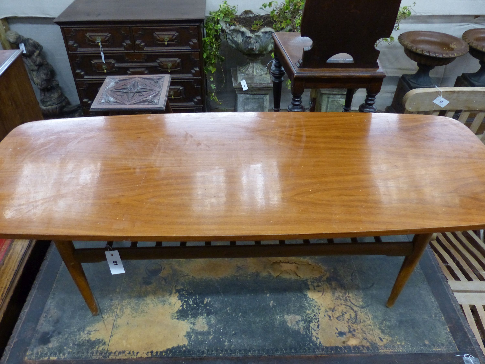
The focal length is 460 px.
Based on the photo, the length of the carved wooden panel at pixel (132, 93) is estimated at 1 foot.
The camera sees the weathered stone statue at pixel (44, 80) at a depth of 9 feet.
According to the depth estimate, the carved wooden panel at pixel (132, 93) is 6 feet from the camera.
